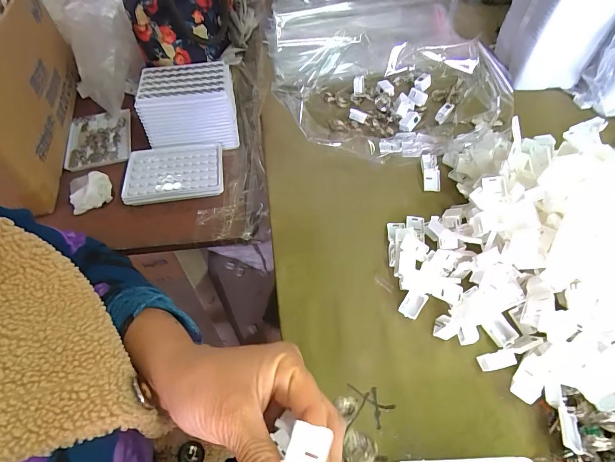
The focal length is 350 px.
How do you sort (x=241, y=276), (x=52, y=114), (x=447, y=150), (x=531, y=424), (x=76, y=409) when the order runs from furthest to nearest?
(x=241, y=276), (x=52, y=114), (x=447, y=150), (x=531, y=424), (x=76, y=409)

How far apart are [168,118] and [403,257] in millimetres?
372

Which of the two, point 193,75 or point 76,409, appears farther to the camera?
point 193,75

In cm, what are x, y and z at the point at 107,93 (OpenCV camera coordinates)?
(-31.2, -21.4, 54.9)

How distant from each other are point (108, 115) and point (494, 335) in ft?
2.044

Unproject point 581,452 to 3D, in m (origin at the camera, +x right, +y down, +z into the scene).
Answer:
(0.196, 0.158, 0.252)

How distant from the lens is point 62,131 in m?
0.531

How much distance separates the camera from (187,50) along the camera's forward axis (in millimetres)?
580

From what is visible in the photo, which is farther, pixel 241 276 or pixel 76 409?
pixel 241 276

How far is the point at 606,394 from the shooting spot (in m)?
0.259

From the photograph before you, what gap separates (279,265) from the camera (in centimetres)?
35.5

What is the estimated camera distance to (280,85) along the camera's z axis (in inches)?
21.71

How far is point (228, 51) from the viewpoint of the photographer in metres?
0.665

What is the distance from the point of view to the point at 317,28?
0.627 m

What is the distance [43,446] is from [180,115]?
41.2 cm

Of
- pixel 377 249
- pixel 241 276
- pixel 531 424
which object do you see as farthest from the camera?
pixel 241 276

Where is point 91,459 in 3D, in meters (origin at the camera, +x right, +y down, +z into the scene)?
(-0.135, 0.142, 0.219)

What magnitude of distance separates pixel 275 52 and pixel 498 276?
49.4 centimetres

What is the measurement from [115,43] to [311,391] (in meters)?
0.576

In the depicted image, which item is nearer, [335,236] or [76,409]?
[76,409]

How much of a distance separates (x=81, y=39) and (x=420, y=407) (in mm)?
643

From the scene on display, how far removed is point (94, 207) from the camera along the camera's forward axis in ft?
1.514

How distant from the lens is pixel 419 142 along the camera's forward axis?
463 mm
